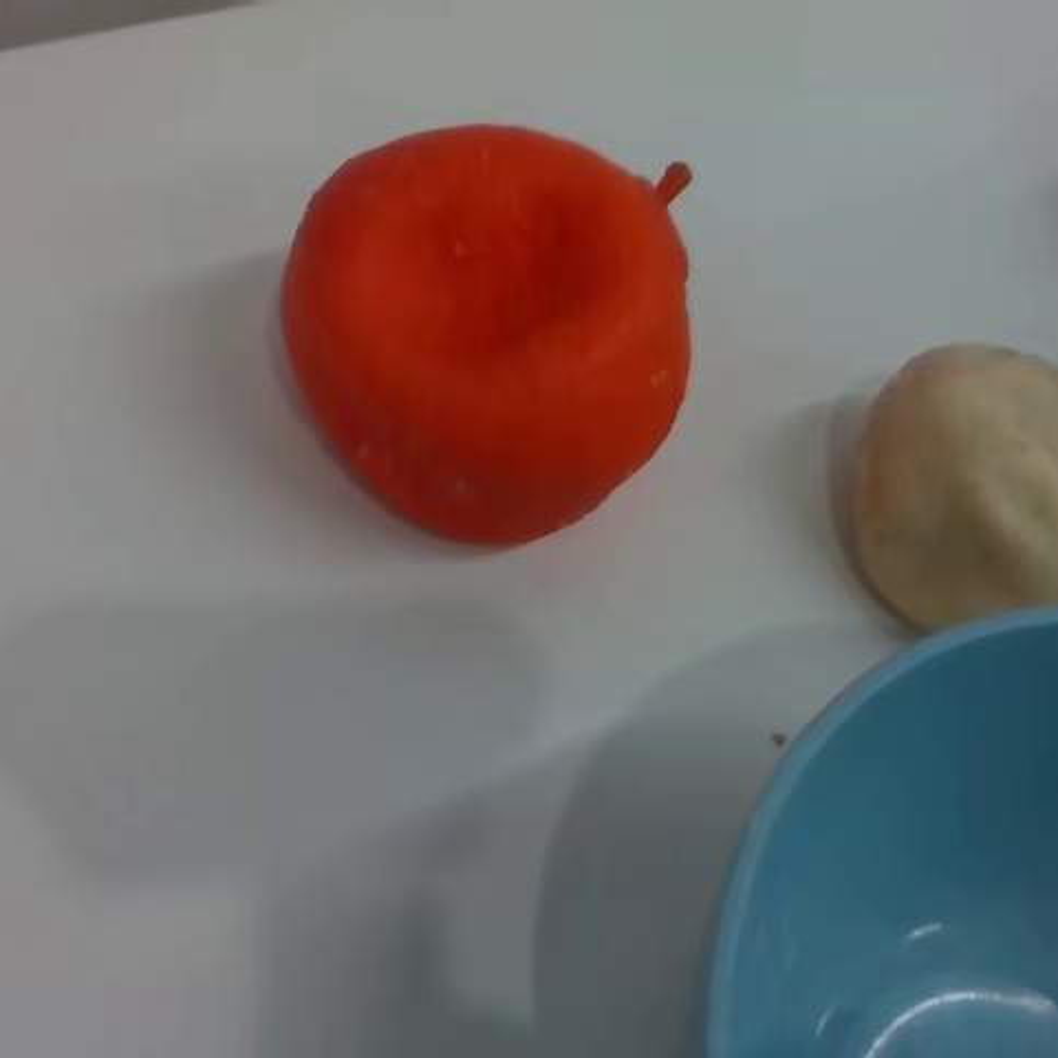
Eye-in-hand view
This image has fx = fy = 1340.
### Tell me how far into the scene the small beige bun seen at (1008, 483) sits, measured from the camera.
About 267 mm.

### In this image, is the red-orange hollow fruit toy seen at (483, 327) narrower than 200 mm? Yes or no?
Yes.

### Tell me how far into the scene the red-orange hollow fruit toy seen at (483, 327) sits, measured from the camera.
About 248 mm.

